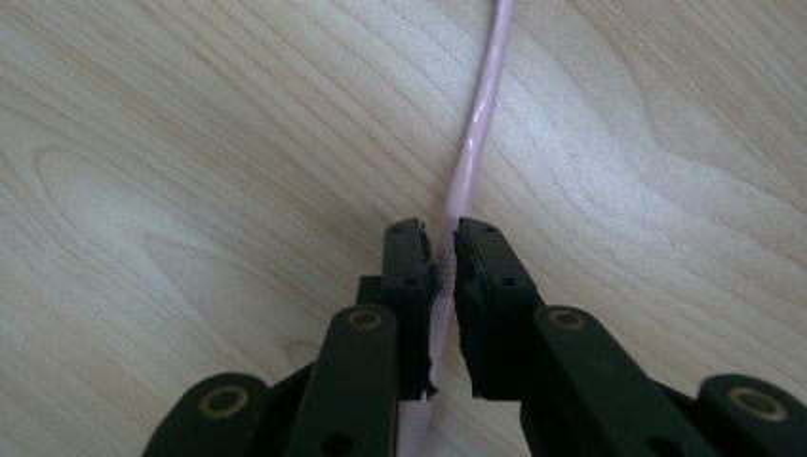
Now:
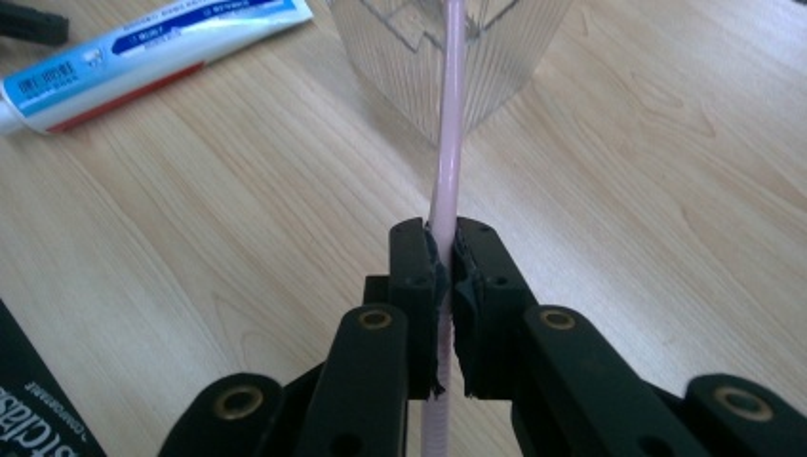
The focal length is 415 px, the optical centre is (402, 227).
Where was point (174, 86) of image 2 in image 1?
out of view
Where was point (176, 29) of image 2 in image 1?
out of view
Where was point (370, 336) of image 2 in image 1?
on the gripper
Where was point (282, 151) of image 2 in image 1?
out of view
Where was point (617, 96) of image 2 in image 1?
out of view
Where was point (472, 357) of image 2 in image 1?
on the gripper
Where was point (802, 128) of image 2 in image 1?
out of view
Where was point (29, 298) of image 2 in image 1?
out of view
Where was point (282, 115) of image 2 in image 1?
out of view
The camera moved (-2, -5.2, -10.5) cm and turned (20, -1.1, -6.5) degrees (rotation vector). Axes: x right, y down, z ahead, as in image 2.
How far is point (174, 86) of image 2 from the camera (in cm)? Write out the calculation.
In image 1: out of view, so can't triangulate
Depth ≈ 28.0 cm
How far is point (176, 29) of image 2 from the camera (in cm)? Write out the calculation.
In image 1: out of view, so can't triangulate
Depth ≈ 25.8 cm
